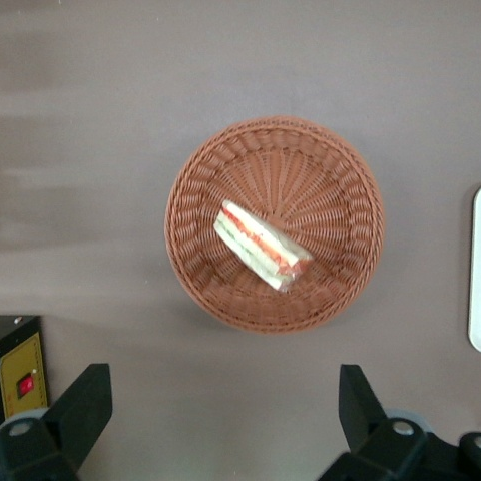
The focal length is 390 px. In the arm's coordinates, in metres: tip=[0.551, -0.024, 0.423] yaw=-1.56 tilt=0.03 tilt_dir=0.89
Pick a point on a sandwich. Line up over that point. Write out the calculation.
Sandwich: at (262, 246)
Spot straight below the gripper: (251, 249)
Offset right in the picture ≈ 0.013 m
Offset up in the picture ≈ 0.005 m
Picture right, in the arm's axes = (cos(yaw), sin(yaw)) = (cos(-1.56), sin(-1.56)) = (0.011, -1.000)
Picture up, in the arm's axes = (-sin(yaw), cos(yaw)) = (1.000, 0.011)
Move = offset right × picture right + offset up × picture up = 0.013 × (0.011, -1.000) + 0.005 × (1.000, 0.011) = (0.005, -0.013) m
New position = tip + move = (0.551, -0.024) + (0.005, -0.013) = (0.556, -0.037) m
Length of the move = √(0.005² + (-0.013)²) = 0.014 m
Already lined up (within 0.02 m)? 0.014 < 0.02, so yes
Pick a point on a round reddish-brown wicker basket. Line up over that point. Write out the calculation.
Round reddish-brown wicker basket: at (336, 169)
Spot straight below the gripper: (251, 249)
Offset right in the picture ≈ 0.115 m
Offset up in the picture ≈ 0.099 m
Picture right, in the arm's axes = (cos(yaw), sin(yaw)) = (cos(-1.56), sin(-1.56)) = (0.011, -1.000)
Picture up, in the arm's axes = (-sin(yaw), cos(yaw)) = (1.000, 0.011)
Move = offset right × picture right + offset up × picture up = 0.115 × (0.011, -1.000) + 0.099 × (1.000, 0.011) = (0.100, -0.114) m
New position = tip + move = (0.551, -0.024) + (0.100, -0.114) = (0.651, -0.138) m
Length of the move = √(0.100² + (-0.114)²) = 0.152 m
Already lined up (within 0.02 m)? 0.152 ≥ 0.02, so no
